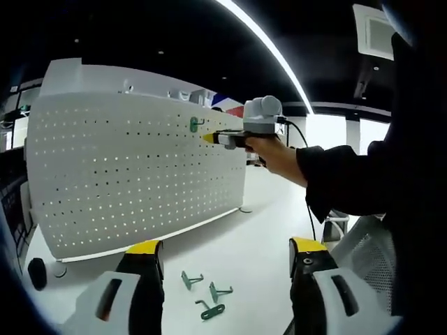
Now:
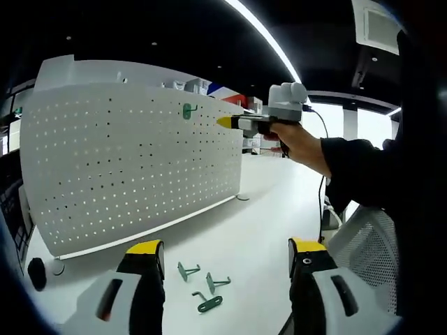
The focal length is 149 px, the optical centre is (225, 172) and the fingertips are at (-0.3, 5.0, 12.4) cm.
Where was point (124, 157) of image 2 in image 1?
[131, 167]
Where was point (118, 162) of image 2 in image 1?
[125, 172]
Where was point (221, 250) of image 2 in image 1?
[224, 261]
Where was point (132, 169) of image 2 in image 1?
[138, 180]
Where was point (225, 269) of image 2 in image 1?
[228, 279]
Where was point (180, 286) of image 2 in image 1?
[183, 295]
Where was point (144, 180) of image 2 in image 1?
[151, 190]
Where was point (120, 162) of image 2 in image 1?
[127, 172]
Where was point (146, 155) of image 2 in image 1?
[153, 166]
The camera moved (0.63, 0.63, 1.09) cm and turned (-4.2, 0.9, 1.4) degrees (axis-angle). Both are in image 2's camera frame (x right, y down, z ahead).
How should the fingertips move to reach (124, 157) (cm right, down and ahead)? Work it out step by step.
Same point in image 1: (131, 167)
Lens distortion: too large to triangulate
Depth ≈ 26.5 cm
Right of the camera ≈ -21.6 cm
Down from the camera ≈ -3.2 cm
Offset = (right, down, depth) − fingertips = (-21.6, -3.2, 26.5) − (-0.3, 5.0, 12.4) = (-21.3, -8.2, 14.1) cm
Between the fingers? no
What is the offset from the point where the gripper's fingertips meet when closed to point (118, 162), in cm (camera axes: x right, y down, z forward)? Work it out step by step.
Same point in image 1: (125, 172)
Lens distortion: too large to triangulate
Depth ≈ 25.6 cm
Right of the camera ≈ -22.7 cm
Down from the camera ≈ -1.9 cm
Offset = (right, down, depth) − fingertips = (-22.7, -1.9, 25.6) − (-0.3, 5.0, 12.4) = (-22.4, -6.9, 13.2) cm
Between the fingers? no
